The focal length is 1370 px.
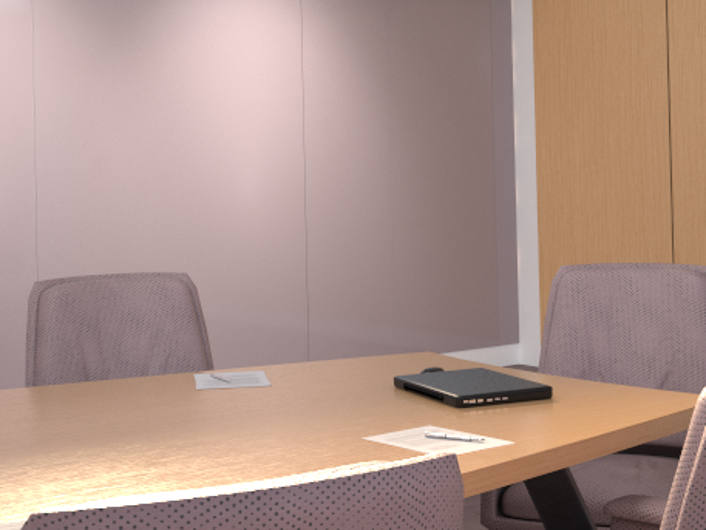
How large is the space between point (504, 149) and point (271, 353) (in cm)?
202

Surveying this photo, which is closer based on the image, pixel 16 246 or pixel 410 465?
pixel 410 465

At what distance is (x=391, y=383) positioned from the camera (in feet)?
10.3

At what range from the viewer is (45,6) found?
6.67 m

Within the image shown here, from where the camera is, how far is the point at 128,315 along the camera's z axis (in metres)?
3.92

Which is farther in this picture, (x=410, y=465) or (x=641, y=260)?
(x=641, y=260)

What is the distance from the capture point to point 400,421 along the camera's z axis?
8.85 ft

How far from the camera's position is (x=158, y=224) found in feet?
23.2

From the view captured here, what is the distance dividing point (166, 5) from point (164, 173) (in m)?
0.87

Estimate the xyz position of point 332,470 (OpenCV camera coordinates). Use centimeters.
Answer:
(-2, 20, 140)

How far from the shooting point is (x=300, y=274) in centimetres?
759

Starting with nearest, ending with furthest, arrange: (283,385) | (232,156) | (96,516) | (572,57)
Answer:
(96,516)
(283,385)
(232,156)
(572,57)

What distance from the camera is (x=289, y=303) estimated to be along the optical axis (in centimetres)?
756

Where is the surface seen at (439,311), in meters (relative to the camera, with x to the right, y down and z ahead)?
(0.51, 0.27, 8.17)

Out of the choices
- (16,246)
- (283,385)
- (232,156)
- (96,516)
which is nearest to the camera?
(96,516)

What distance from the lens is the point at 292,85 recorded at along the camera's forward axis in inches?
295

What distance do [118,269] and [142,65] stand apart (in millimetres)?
1044

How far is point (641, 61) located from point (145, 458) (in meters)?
5.66

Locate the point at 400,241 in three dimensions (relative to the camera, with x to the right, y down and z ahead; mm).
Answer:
(279, -137, 7978)

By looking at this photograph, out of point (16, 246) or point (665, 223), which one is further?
point (665, 223)

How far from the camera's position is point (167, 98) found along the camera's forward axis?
707 cm

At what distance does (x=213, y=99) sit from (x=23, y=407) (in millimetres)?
4404

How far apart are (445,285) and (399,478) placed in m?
6.83
